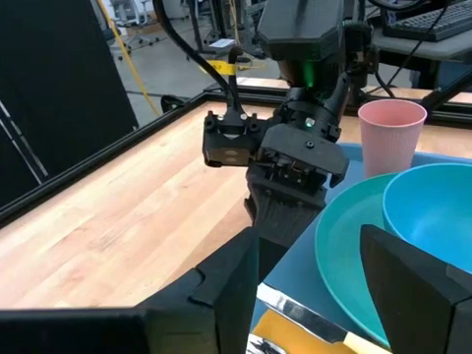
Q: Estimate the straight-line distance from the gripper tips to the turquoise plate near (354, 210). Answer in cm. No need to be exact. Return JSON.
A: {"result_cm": 29}
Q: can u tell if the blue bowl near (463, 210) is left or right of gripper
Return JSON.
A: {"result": "right"}
